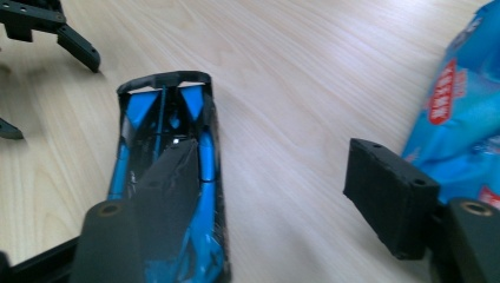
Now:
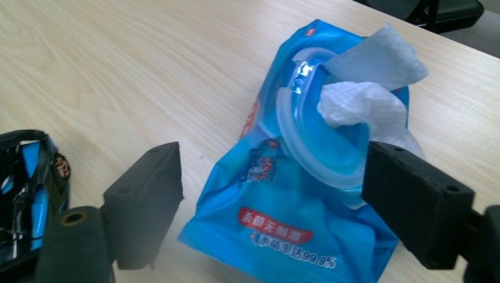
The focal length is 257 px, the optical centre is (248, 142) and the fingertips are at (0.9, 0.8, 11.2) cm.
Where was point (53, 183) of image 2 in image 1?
[213, 128]
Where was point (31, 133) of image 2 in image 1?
[195, 75]
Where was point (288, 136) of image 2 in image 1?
out of view
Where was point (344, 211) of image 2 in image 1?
out of view
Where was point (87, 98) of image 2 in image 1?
[228, 57]
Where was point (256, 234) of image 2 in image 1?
out of view
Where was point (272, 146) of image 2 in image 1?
out of view
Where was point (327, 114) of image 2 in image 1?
out of view
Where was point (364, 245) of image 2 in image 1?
out of view
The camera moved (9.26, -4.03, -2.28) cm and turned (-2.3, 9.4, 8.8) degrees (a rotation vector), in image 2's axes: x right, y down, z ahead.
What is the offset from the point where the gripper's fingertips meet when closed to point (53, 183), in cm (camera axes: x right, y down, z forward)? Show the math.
Match in image 1: (213, 128)
Lens distortion: small
Without the rotation = (213, 128) rotated by (2.3, -9.4, -8.8) degrees = (166, 126)
Disparity in x = 166 - 53 = 113 px
Pixels from centre = 166 - 248 = -82 px
Depth = (focal length * move right - pixels from centre * move ahead) / disparity = (257 * 9.26 - (-82) * (-2.28)) / 113 = (2379.82 - 186.96) / 113 = 2192.86 / 113 = 19.4 cm
Right of the camera ~ -14.9 cm
Down from the camera ~ 3.2 cm
From the fingertips = (right, down, depth) - fingertips = (-14.9, 3.2, 19.4) - (0.9, 0.8, 11.2) = (-15.8, 2.4, 8.2) cm
Between the fingers? no
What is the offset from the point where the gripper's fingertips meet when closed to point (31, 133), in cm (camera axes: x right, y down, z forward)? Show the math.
Match in image 1: (195, 75)
Lens distortion: small
Without the rotation = (195, 75) rotated by (2.3, -9.4, -8.8) degrees = (137, 73)
Disparity in x = 137 - 31 = 106 px
Pixels from centre = 137 - 248 = -111 px
Depth = (focal length * move right - pixels from centre * move ahead) / disparity = (257 * 9.26 - (-111) * (-2.28)) / 106 = (2379.82 - 253.08) / 106 = 2126.74 / 106 = 20.1 cm
Right of the camera ~ -17.2 cm
Down from the camera ~ -0.7 cm
From the fingertips = (right, down, depth) - fingertips = (-17.2, -0.7, 20.1) - (0.9, 0.8, 11.2) = (-18.1, -1.5, 8.9) cm
Between the fingers? no
